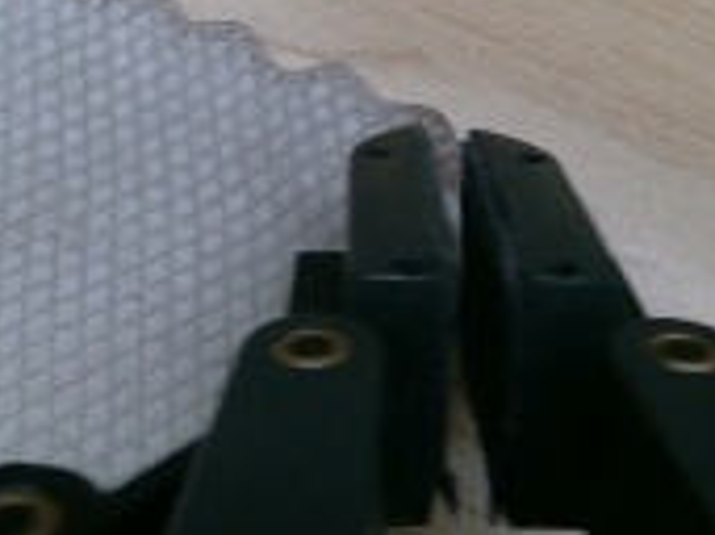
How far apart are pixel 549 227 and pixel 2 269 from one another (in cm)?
6.5

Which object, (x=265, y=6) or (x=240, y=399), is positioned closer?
(x=240, y=399)

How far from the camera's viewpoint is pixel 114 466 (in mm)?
87

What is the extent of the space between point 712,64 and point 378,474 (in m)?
0.091

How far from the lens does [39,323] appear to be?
0.092 m

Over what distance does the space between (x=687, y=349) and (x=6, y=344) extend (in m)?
0.064

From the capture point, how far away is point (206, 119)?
10.2 centimetres

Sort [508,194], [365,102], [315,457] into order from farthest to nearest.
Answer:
1. [365,102]
2. [508,194]
3. [315,457]

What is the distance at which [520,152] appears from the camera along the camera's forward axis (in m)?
0.094

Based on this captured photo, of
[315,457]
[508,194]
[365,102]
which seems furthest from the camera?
[365,102]

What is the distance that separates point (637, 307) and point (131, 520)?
4.3cm

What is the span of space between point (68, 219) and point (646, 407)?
2.91 inches

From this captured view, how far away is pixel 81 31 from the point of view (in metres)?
0.119

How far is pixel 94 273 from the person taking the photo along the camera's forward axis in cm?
9.6

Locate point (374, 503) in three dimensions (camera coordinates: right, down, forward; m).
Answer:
(0.001, 0.015, 0.059)

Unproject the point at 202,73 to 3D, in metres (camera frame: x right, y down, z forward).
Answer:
(-0.020, -0.025, 0.117)

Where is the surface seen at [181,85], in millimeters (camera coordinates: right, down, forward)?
(-23, -23, 115)

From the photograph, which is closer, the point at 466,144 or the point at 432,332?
the point at 432,332

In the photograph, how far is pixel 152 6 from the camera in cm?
12.1

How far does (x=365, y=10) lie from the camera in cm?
12.4

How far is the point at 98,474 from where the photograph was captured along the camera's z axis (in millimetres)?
87

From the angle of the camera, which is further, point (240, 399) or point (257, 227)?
point (257, 227)
